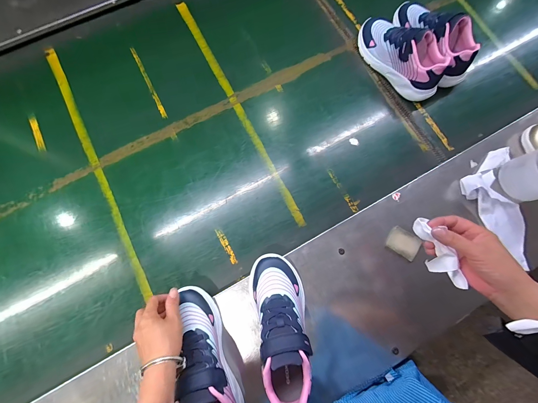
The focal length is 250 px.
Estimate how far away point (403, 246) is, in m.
0.481
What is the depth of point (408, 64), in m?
0.541
